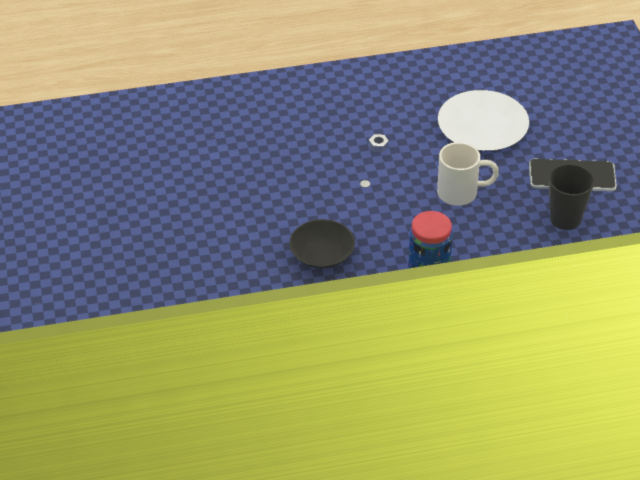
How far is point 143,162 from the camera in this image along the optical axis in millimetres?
2886

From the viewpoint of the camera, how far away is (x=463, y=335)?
2035mm

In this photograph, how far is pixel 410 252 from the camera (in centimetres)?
261.0

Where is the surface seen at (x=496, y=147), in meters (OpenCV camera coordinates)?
(0.336, -0.176, 2.880)

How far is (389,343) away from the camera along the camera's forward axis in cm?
201.6

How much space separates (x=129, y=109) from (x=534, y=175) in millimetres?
807

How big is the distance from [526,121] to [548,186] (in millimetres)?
174

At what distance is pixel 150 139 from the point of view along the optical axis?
2931mm

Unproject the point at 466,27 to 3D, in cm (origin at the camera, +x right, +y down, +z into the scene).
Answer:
(44.8, -65.0, 462.7)

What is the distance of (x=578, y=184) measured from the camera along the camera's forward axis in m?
2.741

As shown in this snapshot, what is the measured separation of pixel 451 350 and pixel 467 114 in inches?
39.44

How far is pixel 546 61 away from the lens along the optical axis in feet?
10.117

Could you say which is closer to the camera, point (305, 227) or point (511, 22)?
point (305, 227)

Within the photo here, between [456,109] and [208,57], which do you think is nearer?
[456,109]

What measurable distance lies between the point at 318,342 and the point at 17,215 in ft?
3.264

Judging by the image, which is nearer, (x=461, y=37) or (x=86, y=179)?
(x=86, y=179)

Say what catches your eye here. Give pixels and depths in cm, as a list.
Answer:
- mug [461, 173]: 273.7 cm
- plate [483, 119]: 295.5 cm

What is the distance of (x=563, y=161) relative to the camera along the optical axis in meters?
2.863
